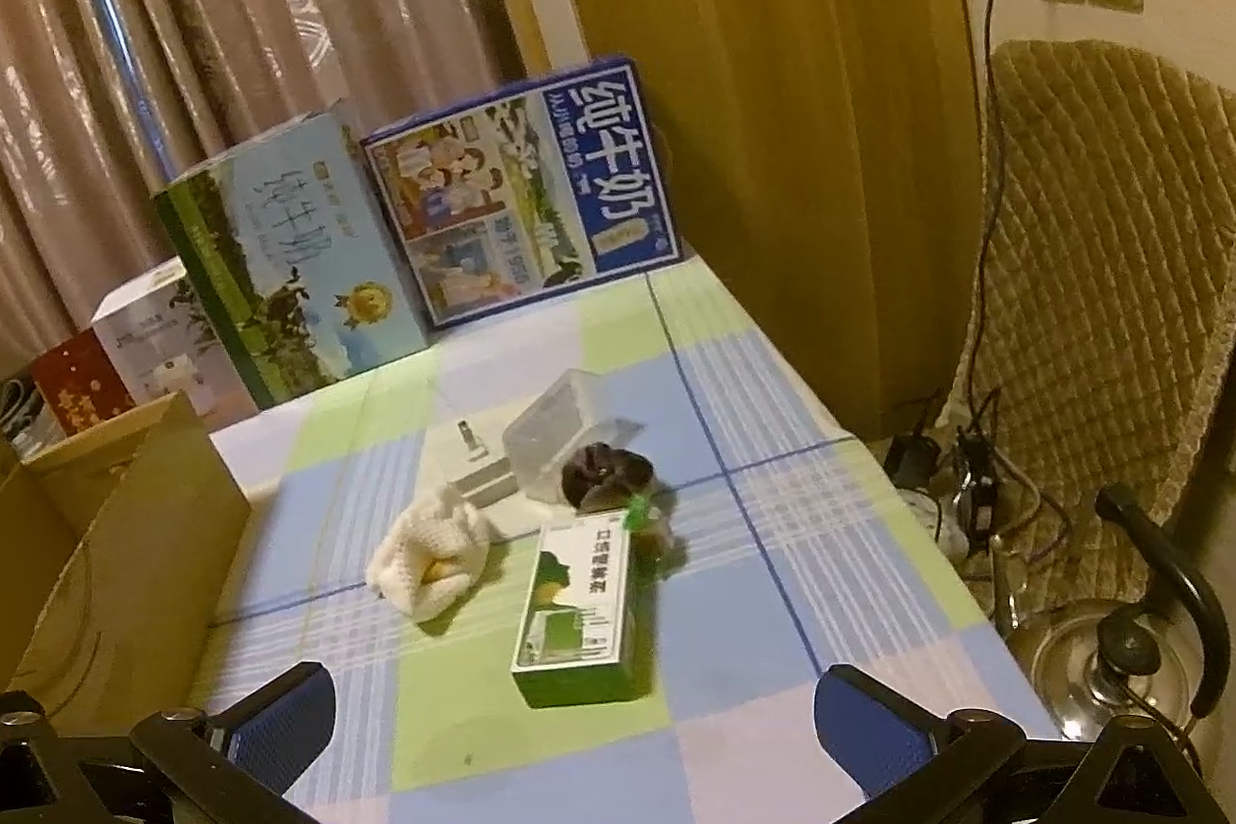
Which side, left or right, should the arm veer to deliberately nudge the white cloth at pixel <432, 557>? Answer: Left
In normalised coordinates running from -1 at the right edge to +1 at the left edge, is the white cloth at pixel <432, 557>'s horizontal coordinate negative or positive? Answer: Positive
